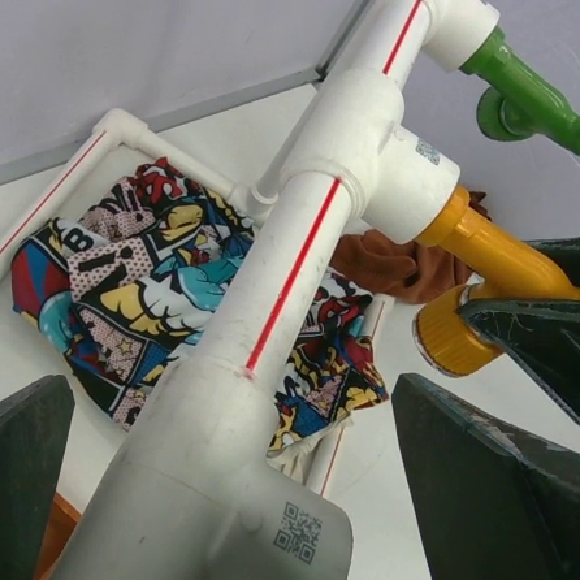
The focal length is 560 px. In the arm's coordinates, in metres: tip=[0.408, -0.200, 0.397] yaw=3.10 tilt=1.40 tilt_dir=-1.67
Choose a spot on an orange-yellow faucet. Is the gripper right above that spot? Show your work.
Orange-yellow faucet: at (523, 276)
Going straight down, the gripper lands at: (230, 384)
Gap right in the picture ≈ 0.127 m
Gap up in the picture ≈ 0.065 m
Picture right, in the arm's axes = (cos(yaw), sin(yaw)) = (cos(3.10), sin(3.10)) = (-0.999, 0.042)
Picture up, in the arm's axes = (-sin(yaw), cos(yaw)) = (-0.042, -0.999)
Move = gap right * picture right + gap up * picture up = 0.127 * (-0.999, 0.042) + 0.065 * (-0.042, -0.999) = (-0.130, -0.060) m
Goal = tip + move = (0.408, -0.200) + (-0.130, -0.060) = (0.278, -0.260) m
Distance to move = sqrt((-0.130)^2 + (-0.060)^2) = 0.143 m
Lined up (within 0.02 m)? 0.143 >= 0.02, so no
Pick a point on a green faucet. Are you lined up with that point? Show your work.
Green faucet: at (523, 109)
Going straight down, the gripper lands at: (230, 384)
Gap right in the picture ≈ 0.184 m
Gap up in the picture ≈ 0.199 m
Picture right, in the arm's axes = (cos(yaw), sin(yaw)) = (cos(3.10), sin(3.10)) = (-0.999, 0.042)
Picture up, in the arm's axes = (-sin(yaw), cos(yaw)) = (-0.042, -0.999)
Move = gap right * picture right + gap up * picture up = 0.184 * (-0.999, 0.042) + 0.199 * (-0.042, -0.999) = (-0.192, -0.191) m
Goal = tip + move = (0.408, -0.200) + (-0.192, -0.191) = (0.216, -0.391) m
Distance to move = sqrt((-0.192)^2 + (-0.191)^2) = 0.271 m
Lined up (within 0.02 m)? 0.271 >= 0.02, so no
